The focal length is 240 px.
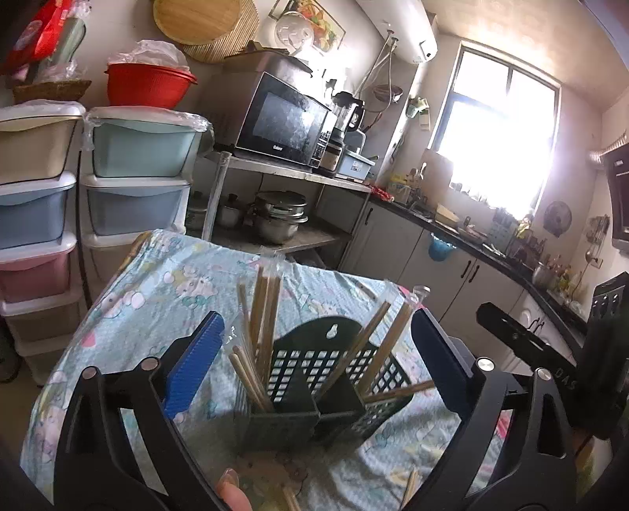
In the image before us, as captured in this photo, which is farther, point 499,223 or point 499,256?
point 499,223

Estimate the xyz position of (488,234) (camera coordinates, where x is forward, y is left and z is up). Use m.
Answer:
(1.593, -1.411, 0.134)

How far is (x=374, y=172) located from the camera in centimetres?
181.5

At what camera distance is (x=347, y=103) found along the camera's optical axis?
101.9 cm

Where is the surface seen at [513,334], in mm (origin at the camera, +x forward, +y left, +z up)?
(121, -143, -60)

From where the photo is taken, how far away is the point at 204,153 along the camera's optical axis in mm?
632

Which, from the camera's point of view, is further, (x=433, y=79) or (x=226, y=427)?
(x=433, y=79)

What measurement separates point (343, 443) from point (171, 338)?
28.0cm

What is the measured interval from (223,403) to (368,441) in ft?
0.643

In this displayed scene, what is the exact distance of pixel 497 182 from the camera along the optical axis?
1583mm

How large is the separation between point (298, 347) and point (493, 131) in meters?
2.391

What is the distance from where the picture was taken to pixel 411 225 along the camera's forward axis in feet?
4.860

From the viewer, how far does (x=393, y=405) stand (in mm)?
213

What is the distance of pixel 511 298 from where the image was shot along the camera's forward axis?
1.143 m

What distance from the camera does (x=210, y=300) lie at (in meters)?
0.407

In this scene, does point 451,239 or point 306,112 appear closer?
point 306,112

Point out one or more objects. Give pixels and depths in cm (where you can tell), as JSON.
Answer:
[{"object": "dark slotted utensil holder", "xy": [315, 393]}, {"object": "microwave", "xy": [283, 122], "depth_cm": 74.4}, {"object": "light blue patterned cloth", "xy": [157, 299], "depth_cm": 34.8}]

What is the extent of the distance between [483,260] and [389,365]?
4.549 ft
